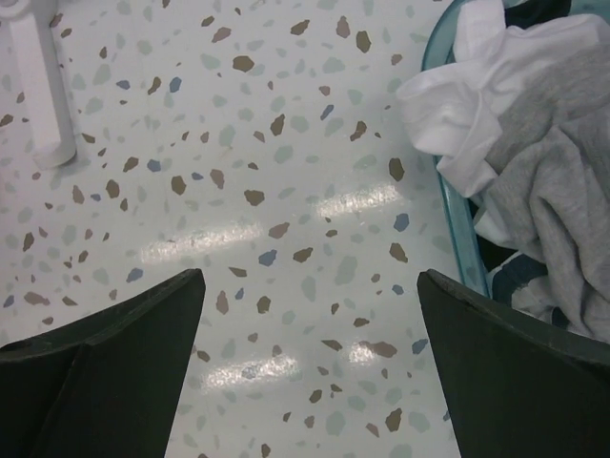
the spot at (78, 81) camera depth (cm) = 38
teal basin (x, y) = (455, 222)
